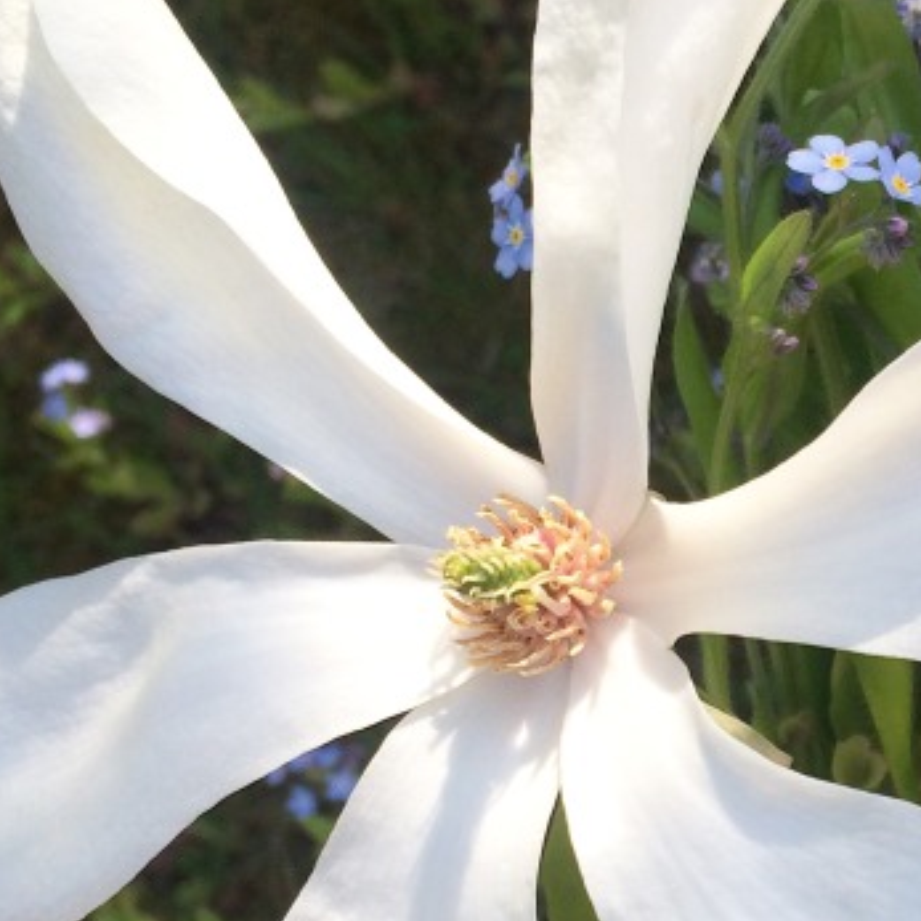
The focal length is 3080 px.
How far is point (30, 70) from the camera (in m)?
0.407
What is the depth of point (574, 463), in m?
0.420
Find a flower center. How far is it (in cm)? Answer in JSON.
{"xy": [526, 585], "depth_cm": 40.5}
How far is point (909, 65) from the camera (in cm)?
44.4
